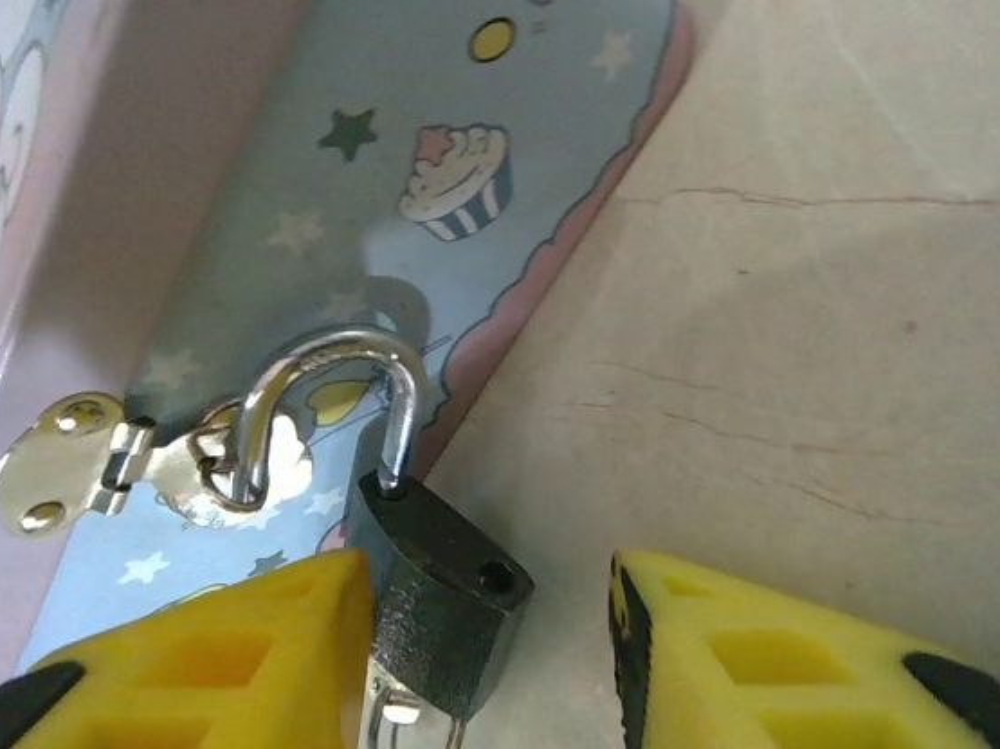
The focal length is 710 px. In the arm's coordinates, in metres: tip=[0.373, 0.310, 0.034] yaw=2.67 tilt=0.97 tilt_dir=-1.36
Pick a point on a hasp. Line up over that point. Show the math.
Hasp: pixel (81, 470)
Spot straight below the gripper: (508, 582)
Offset right in the picture ≈ -0.026 m
Offset up in the picture ≈ 0.015 m
Picture right, in the arm's axes = (cos(yaw), sin(yaw)) = (cos(2.67), sin(2.67)) = (-0.891, 0.454)
Picture up, in the arm's axes = (-sin(yaw), cos(yaw)) = (-0.454, -0.891)
Move = offset right × picture right + offset up × picture up = -0.026 × (-0.891, 0.454) + 0.015 × (-0.454, -0.891) = (0.016, -0.025) m
New position = tip + move = (0.373, 0.310) + (0.016, -0.025) = (0.389, 0.285) m
Length of the move = √(0.016² + (-0.025)²) = 0.030 m
Already lined up (within 0.02 m)? 0.030 ≥ 0.02, so no
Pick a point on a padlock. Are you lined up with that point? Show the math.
Padlock: pixel (440, 591)
Spot straight below the gripper: (508, 582)
Offset right in the picture ≈ -0.007 m
Offset up in the picture ≈ -0.001 m
Picture right, in the arm's axes = (cos(yaw), sin(yaw)) = (cos(2.67), sin(2.67)) = (-0.891, 0.454)
Picture up, in the arm's axes = (-sin(yaw), cos(yaw)) = (-0.454, -0.891)
Move = offset right × picture right + offset up × picture up = -0.007 × (-0.891, 0.454) + (-0.001) × (-0.454, -0.891) = (0.007, -0.002) m
New position = tip + move = (0.373, 0.310) + (0.007, -0.002) = (0.380, 0.308) m
Length of the move = √(0.007² + (-0.002)²) = 0.007 m
Lined up (within 0.02 m)? 0.007 < 0.02, so yes
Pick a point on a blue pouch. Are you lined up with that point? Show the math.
Blue pouch: pixel (449, 83)
Spot straight below the gripper: (508, 582)
Offset right in the picture ≈ 0.014 m (measured in the arm's xy plane; from this camera angle, the point appears left of the landing spot)
Offset up in the picture ≈ 0.058 m
Picture right, in the arm's axes = (cos(yaw), sin(yaw)) = (cos(2.67), sin(2.67)) = (-0.891, 0.454)
Picture up, in the arm's axes = (-sin(yaw), cos(yaw)) = (-0.454, -0.891)
Move = offset right × picture right + offset up × picture up = 0.014 × (-0.891, 0.454) + 0.058 × (-0.454, -0.891) = (-0.039, -0.045) m
New position = tip + move = (0.373, 0.310) + (-0.039, -0.045) = (0.334, 0.265) m
Length of the move = √((-0.039)² + (-0.045)²) = 0.060 m
Lined up (within 0.02 m)? 0.060 ≥ 0.02, so no
